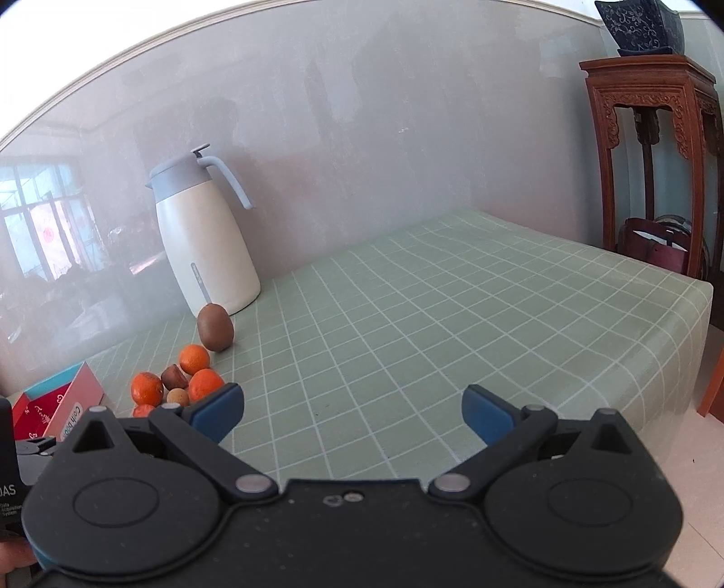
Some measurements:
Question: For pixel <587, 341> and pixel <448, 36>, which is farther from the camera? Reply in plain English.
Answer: Pixel <448, 36> sits farther back.

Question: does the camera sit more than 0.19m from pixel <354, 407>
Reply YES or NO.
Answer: YES.

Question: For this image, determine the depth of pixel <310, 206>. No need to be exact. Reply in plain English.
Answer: That's 0.60m.

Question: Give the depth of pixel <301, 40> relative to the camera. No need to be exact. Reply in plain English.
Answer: 0.48m or so.

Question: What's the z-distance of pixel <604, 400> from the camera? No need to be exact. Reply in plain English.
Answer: It's 0.18m away.

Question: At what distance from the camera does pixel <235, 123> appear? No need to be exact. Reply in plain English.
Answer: The depth is 0.51m.

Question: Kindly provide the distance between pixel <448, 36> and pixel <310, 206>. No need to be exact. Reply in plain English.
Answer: Estimated: 0.50m.

